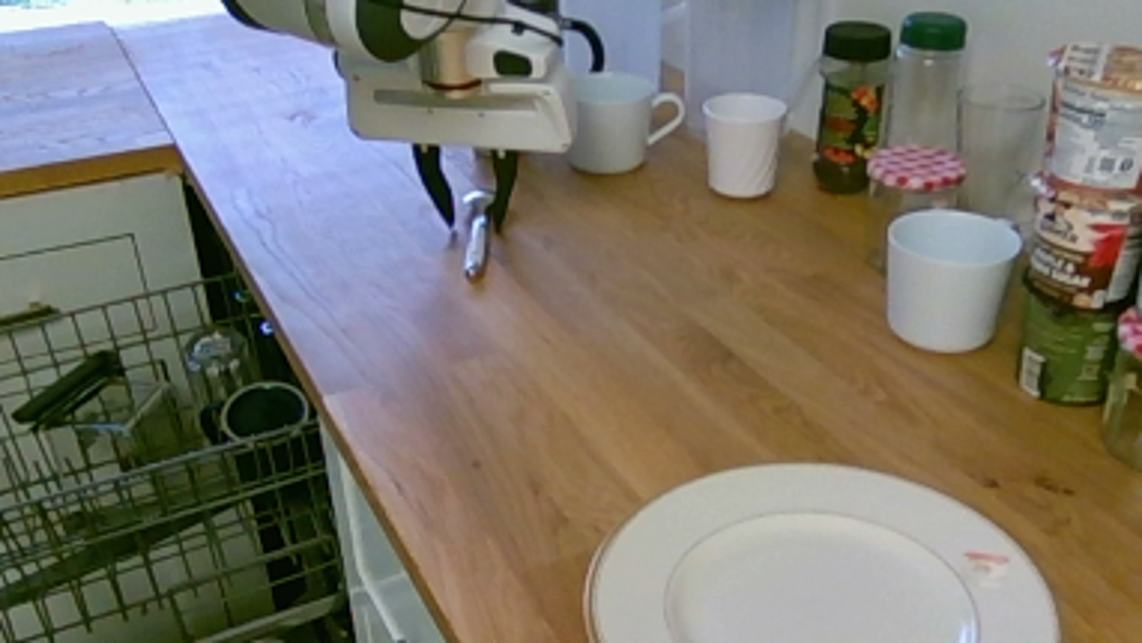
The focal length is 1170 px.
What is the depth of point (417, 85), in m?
0.98
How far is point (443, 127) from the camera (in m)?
1.01
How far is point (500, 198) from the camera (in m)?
1.07
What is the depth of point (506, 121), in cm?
99.7
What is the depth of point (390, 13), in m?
0.82
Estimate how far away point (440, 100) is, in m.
0.99
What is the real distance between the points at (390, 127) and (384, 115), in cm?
1.2
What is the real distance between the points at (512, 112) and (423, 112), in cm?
8.0
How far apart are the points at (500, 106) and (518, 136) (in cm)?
3.0
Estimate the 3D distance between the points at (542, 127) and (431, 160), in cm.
11.7
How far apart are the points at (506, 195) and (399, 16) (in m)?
0.26
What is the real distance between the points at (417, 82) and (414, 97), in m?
0.02
